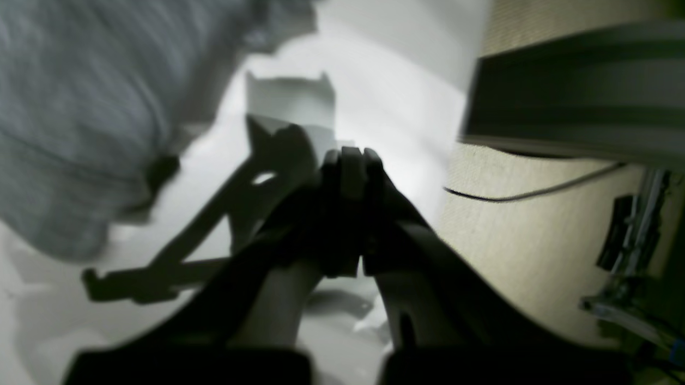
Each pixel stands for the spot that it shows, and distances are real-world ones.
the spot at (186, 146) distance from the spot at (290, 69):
5.6 cm
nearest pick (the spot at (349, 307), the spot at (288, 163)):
the spot at (288, 163)
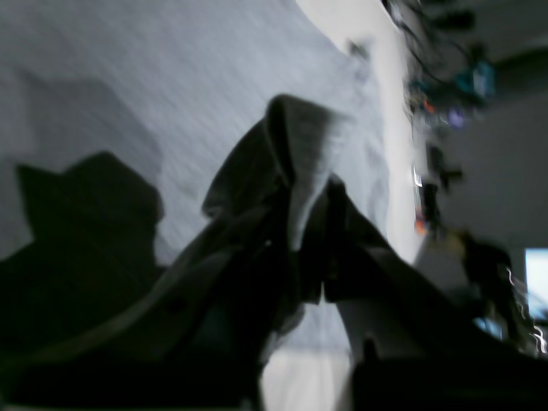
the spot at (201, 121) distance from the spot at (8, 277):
12.3 cm
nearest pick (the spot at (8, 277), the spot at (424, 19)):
the spot at (8, 277)
